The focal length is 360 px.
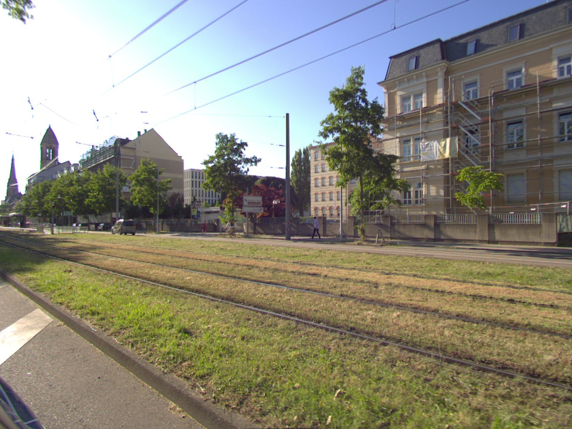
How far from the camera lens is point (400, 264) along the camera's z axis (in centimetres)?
1098

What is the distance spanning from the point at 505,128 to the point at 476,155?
293 cm

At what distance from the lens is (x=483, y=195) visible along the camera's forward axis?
28879 mm

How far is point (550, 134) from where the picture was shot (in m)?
27.2

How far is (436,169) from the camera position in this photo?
32.6m

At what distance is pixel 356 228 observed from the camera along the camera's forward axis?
29.6 m

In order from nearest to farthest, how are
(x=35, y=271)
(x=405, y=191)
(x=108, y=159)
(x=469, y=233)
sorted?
1. (x=35, y=271)
2. (x=469, y=233)
3. (x=405, y=191)
4. (x=108, y=159)

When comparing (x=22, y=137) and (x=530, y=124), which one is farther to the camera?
(x=530, y=124)

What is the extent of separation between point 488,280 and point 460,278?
1.85 feet

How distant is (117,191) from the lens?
6347 centimetres

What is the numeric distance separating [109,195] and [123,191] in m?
10.5

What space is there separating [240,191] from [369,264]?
25.5 metres

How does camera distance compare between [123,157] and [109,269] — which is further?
[123,157]

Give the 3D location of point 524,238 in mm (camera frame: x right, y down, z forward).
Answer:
(13841, 1388, 20786)

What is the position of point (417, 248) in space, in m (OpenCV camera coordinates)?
(7.75, 1.94, 21.14)

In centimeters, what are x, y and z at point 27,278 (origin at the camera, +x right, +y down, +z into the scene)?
(-594, 143, 817)

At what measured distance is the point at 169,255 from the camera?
1368 centimetres

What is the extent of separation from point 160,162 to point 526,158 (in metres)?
69.6

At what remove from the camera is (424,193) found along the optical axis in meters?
38.4

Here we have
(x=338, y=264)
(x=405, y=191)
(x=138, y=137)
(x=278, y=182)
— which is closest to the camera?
(x=338, y=264)

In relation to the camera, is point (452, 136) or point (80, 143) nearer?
point (80, 143)

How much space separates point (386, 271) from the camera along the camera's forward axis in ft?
30.5

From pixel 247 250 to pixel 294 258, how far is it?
481cm
